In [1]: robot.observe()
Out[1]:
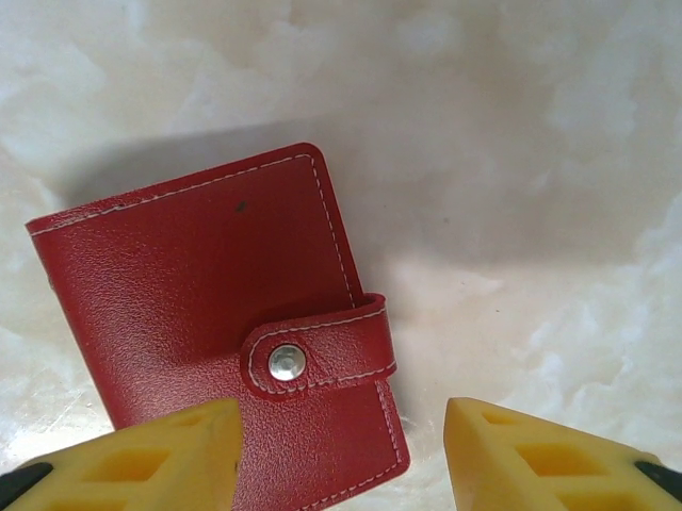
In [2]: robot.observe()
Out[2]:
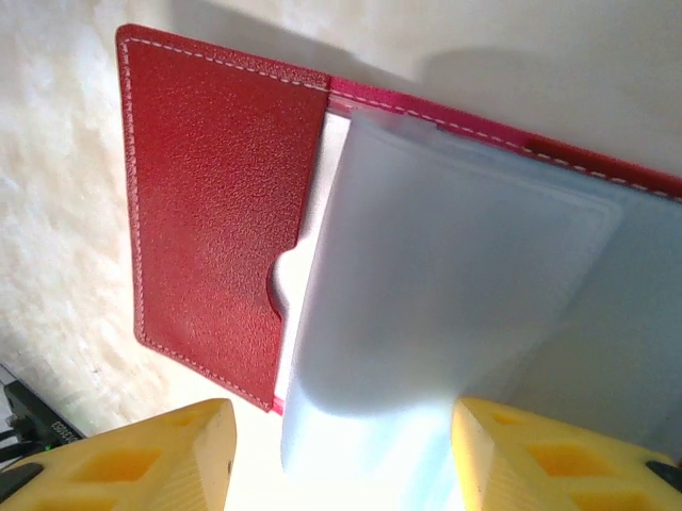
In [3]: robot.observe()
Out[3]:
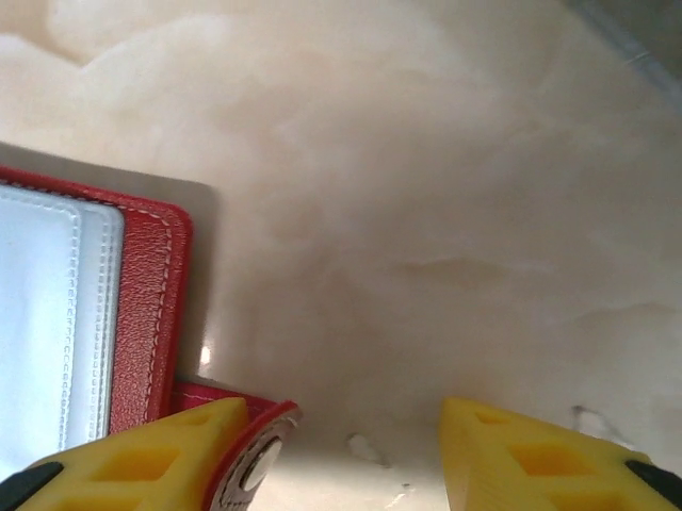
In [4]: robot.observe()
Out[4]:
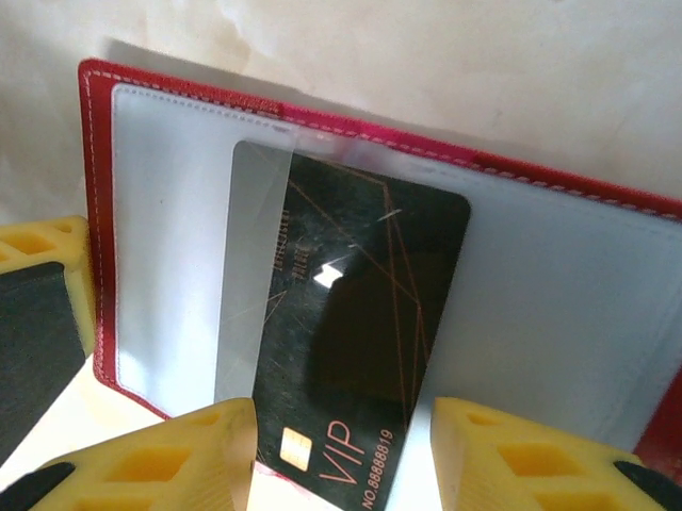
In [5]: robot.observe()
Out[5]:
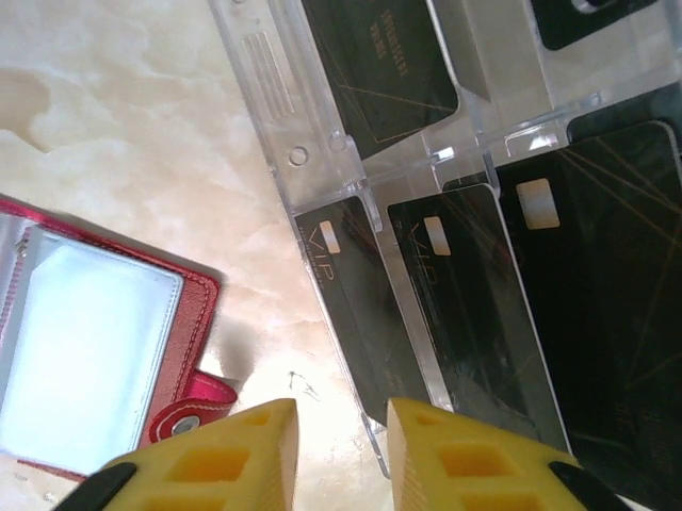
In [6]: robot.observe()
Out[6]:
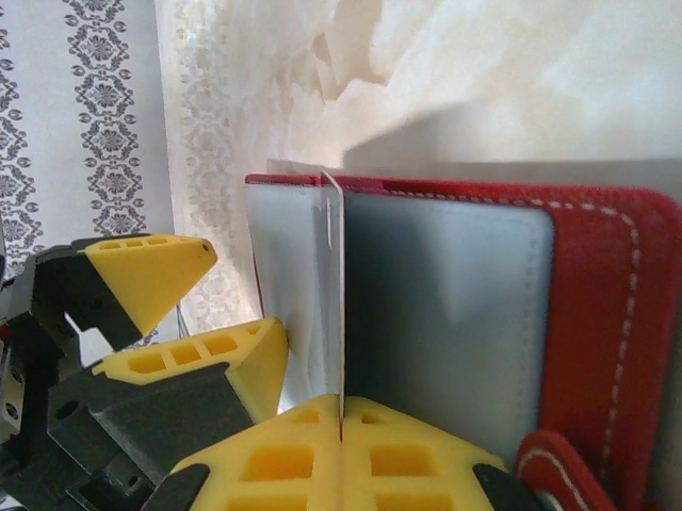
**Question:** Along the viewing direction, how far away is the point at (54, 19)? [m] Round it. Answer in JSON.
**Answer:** {"answer_m": 0.52}

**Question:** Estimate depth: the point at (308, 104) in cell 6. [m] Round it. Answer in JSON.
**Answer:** {"answer_m": 0.14}

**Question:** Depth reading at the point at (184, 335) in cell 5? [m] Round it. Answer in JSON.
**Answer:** {"answer_m": 0.17}

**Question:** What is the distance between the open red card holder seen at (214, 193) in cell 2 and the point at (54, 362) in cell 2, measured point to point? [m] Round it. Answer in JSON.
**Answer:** {"answer_m": 0.24}

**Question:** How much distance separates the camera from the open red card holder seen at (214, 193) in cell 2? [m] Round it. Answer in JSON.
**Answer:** {"answer_m": 0.12}

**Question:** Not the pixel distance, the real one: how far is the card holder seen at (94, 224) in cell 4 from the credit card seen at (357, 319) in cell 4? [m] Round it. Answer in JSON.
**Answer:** {"answer_m": 0.08}

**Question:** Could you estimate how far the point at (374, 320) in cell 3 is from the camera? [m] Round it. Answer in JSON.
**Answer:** {"answer_m": 0.09}

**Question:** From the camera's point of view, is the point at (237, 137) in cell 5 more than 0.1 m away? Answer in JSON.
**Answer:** {"answer": true}

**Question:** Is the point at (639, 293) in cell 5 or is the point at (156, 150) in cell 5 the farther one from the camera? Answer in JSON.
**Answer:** {"answer": "point at (156, 150) in cell 5"}

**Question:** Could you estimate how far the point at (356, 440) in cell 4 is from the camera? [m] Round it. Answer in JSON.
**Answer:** {"answer_m": 0.10}

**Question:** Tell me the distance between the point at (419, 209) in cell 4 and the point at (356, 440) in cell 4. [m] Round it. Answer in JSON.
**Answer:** {"answer_m": 0.06}

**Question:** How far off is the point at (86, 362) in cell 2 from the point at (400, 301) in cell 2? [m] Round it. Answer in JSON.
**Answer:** {"answer_m": 0.23}

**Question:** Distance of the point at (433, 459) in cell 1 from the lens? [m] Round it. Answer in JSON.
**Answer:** {"answer_m": 0.14}

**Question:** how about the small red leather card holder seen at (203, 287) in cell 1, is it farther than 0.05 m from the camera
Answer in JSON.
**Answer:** {"answer": true}

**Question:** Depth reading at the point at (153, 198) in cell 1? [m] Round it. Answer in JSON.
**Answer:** {"answer_m": 0.10}

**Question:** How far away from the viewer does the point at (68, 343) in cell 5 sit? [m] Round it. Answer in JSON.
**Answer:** {"answer_m": 0.17}

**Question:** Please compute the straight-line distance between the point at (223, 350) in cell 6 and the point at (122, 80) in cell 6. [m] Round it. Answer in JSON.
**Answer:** {"answer_m": 0.57}

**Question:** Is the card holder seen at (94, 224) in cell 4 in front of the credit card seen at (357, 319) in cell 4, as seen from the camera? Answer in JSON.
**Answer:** {"answer": false}

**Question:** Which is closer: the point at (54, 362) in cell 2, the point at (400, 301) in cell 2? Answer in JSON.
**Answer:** {"answer": "point at (400, 301) in cell 2"}

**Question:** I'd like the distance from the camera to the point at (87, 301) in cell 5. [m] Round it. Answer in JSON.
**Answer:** {"answer_m": 0.17}

